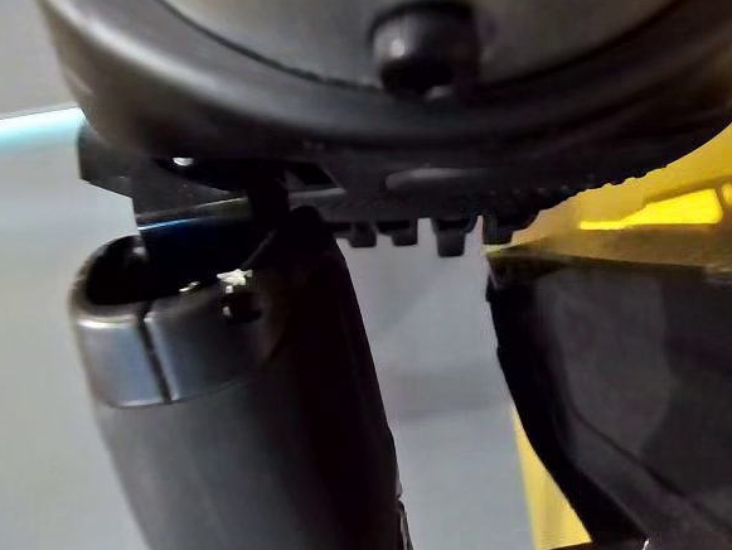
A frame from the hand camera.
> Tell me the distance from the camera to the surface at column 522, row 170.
Close to 70 mm.
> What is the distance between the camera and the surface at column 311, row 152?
Roughly 63 mm from the viewpoint.
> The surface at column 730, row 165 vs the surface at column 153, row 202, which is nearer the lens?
Going with the surface at column 153, row 202.
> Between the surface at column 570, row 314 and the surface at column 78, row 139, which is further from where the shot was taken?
The surface at column 570, row 314, it's more distant.
